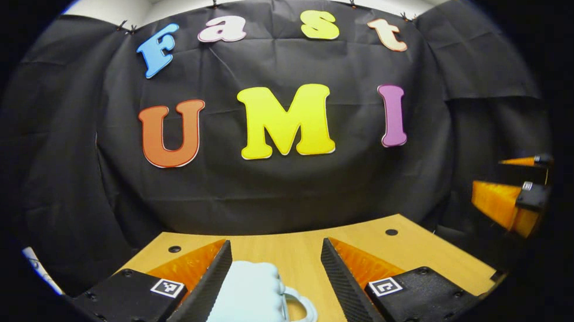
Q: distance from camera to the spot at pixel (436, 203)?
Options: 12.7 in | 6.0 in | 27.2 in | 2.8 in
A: 27.2 in
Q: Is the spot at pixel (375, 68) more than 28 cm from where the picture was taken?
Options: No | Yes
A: Yes
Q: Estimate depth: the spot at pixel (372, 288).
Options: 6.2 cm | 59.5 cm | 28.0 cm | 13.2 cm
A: 6.2 cm
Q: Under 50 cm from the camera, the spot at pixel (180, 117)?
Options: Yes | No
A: No
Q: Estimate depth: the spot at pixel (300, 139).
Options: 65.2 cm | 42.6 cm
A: 65.2 cm
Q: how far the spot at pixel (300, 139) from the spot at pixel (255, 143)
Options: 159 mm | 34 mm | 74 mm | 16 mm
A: 159 mm
